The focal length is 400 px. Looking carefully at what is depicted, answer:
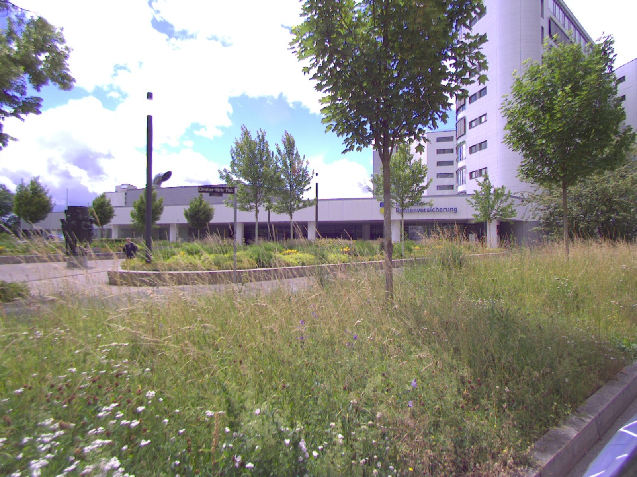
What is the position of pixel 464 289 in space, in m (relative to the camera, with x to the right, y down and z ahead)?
(2.50, 0.85, 6.80)

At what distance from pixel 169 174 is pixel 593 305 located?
2655 inches

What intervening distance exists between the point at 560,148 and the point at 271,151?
13633mm

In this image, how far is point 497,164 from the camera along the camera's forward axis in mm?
47354

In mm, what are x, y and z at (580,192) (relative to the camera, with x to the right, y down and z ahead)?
(13048, -2214, 19796)

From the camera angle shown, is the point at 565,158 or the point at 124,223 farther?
the point at 124,223

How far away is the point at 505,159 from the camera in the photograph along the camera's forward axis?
46.1 metres

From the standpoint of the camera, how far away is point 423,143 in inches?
228

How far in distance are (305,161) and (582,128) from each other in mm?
14854

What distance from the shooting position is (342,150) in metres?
6.21

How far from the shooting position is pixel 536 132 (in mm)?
12555

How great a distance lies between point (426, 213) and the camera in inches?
1651

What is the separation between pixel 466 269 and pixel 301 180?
50.8 ft

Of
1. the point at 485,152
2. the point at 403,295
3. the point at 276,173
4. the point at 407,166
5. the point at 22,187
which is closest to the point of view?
the point at 403,295

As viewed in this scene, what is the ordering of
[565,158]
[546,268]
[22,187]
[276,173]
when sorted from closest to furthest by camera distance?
[546,268]
[565,158]
[276,173]
[22,187]

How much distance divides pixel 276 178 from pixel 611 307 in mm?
15775

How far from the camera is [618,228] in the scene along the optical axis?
18492 mm

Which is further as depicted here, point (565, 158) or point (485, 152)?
point (485, 152)

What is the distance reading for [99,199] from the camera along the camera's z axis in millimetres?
36524

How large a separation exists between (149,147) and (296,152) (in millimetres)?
11099

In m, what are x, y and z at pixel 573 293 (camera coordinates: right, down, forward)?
(4.27, 0.88, 6.67)

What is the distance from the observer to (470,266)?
839 centimetres

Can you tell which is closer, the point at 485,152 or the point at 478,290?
the point at 478,290
